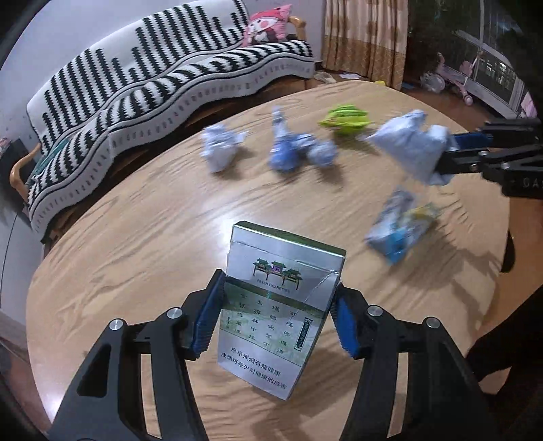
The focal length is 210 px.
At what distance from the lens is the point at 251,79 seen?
0.77 meters

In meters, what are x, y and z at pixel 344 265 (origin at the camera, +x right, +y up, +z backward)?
(0.072, -0.045, -0.194)

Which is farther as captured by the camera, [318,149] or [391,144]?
[318,149]

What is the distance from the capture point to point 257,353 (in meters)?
0.10

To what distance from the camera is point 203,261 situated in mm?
215

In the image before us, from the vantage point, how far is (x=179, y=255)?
0.22 meters

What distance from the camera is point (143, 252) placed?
230mm

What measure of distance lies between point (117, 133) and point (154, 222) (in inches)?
23.92

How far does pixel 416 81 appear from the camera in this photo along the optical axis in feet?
5.10

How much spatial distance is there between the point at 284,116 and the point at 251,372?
1.301ft

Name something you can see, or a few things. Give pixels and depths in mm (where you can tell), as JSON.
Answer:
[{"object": "pink plush toy", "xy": [268, 28]}, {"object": "silver-green cigarette pack", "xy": [281, 305], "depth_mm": 94}, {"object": "black-and-white striped cover", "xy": [136, 85], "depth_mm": 794}, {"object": "wooden bench", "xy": [18, 176]}]

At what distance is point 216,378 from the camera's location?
14.4 cm

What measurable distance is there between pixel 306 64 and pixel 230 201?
1.02 metres

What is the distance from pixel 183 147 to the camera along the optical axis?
1.149ft

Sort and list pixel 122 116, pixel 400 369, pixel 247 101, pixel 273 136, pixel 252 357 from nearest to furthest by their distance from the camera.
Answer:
pixel 252 357, pixel 400 369, pixel 273 136, pixel 122 116, pixel 247 101

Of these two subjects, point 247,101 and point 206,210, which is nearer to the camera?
point 206,210

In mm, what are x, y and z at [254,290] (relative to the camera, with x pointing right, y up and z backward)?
(-9, -35, -100)

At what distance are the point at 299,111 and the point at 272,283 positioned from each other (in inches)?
14.80
